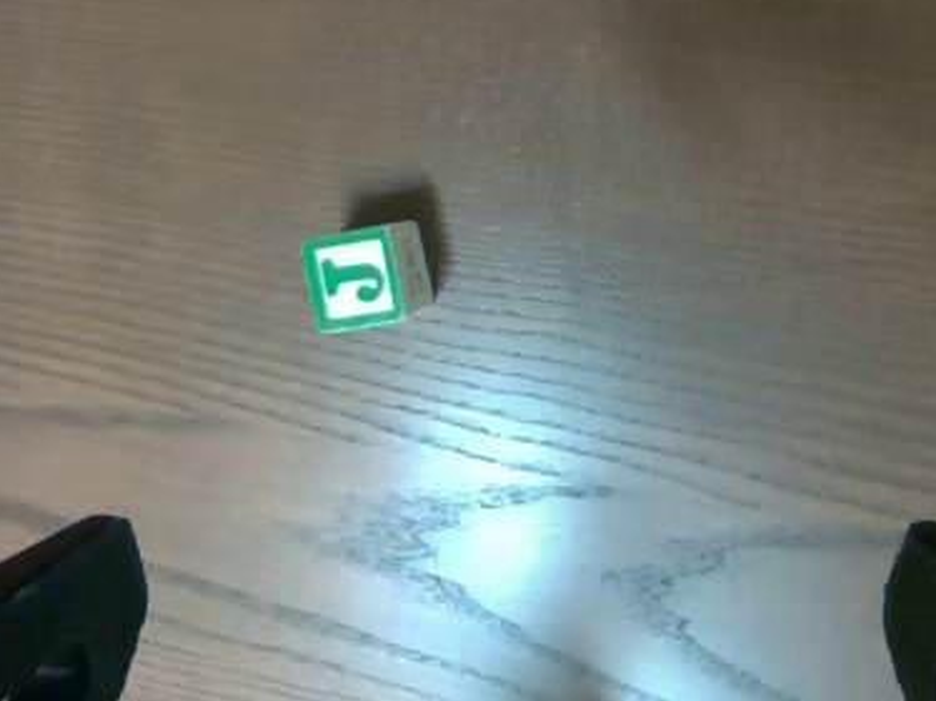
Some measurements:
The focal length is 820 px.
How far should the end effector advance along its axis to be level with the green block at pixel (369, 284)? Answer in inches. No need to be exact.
About 6 in.
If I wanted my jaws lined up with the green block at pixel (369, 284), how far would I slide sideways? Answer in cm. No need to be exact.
Left 4 cm.
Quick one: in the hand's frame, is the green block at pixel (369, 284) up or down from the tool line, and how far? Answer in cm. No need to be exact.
Down 4 cm.
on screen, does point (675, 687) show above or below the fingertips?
Below.
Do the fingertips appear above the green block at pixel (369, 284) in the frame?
No.
